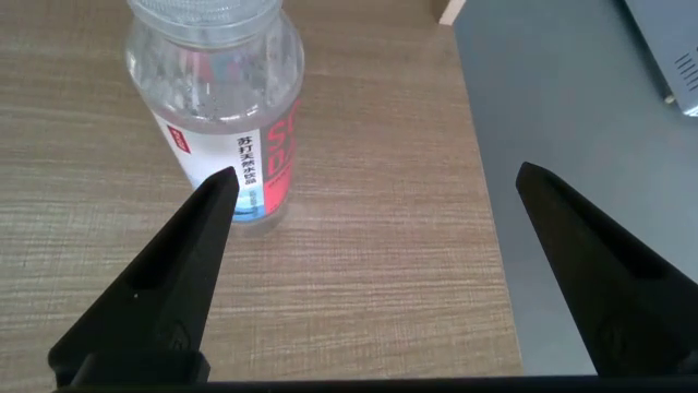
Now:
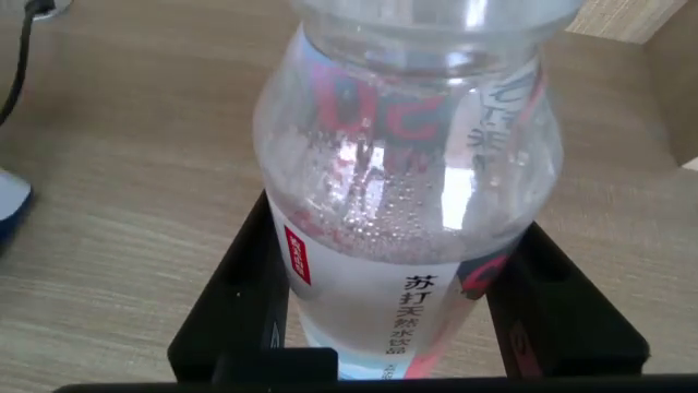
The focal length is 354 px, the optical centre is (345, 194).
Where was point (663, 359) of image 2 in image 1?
[411, 155]
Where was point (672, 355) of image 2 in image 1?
[417, 151]
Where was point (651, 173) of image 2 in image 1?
[416, 28]
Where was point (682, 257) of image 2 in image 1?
[432, 87]
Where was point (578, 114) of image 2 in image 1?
out of view
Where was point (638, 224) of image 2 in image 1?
[402, 66]
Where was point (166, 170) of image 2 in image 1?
out of view
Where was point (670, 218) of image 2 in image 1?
[426, 61]
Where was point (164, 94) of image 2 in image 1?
out of view
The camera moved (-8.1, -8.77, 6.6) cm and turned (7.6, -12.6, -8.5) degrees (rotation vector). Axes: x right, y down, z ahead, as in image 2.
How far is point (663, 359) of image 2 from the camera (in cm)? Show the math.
Same point in image 1: (411, 155)
Lens distortion: too large to triangulate
Depth by eye ≈ 22.4 cm
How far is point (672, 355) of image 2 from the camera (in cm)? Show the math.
Same point in image 1: (417, 151)
Lens distortion: too large to triangulate
Depth by eye ≈ 22.5 cm
